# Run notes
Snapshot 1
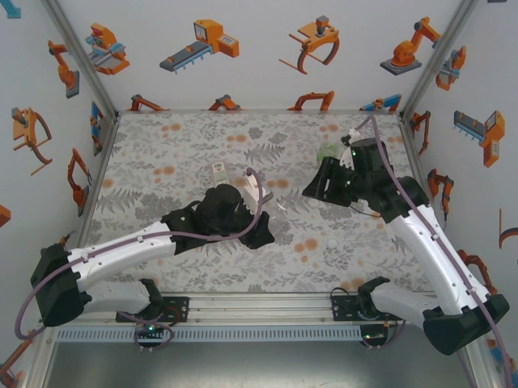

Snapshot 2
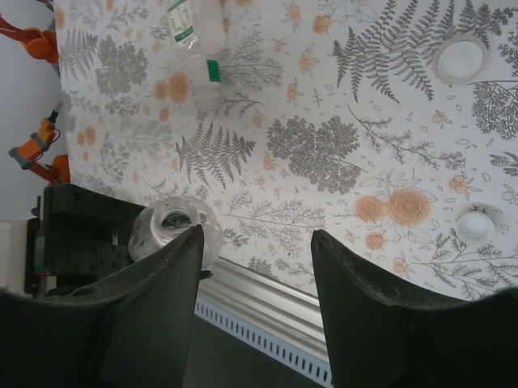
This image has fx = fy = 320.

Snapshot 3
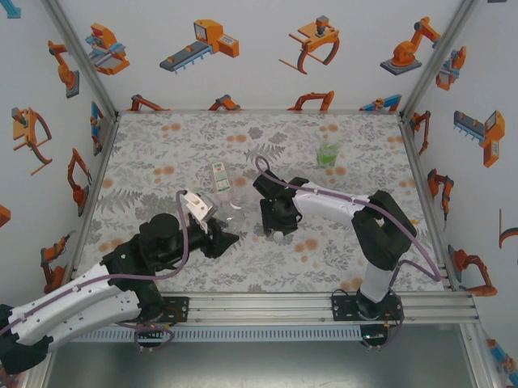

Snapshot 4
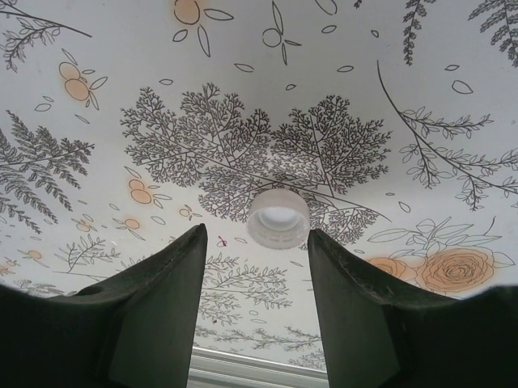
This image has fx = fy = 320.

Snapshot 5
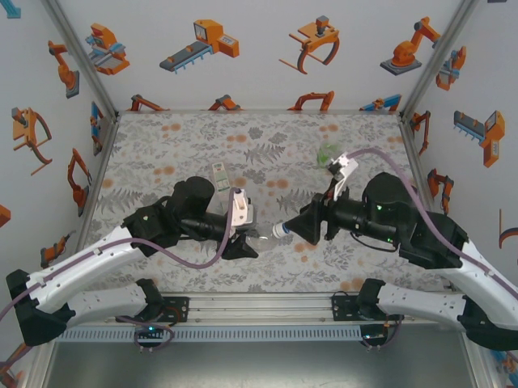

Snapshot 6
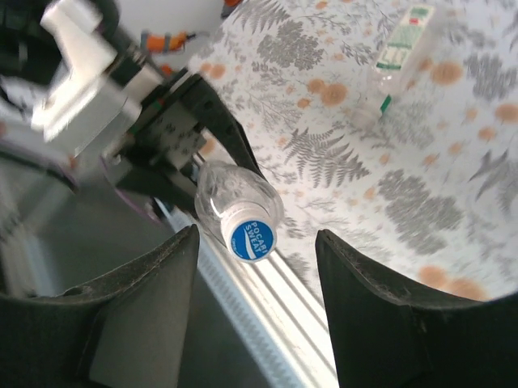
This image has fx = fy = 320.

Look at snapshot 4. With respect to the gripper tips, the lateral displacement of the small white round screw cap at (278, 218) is 1.1 cm right.
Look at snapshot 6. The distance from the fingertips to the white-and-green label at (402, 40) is 44.9 cm.
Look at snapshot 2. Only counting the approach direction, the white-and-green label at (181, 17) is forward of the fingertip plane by 32.6 cm.
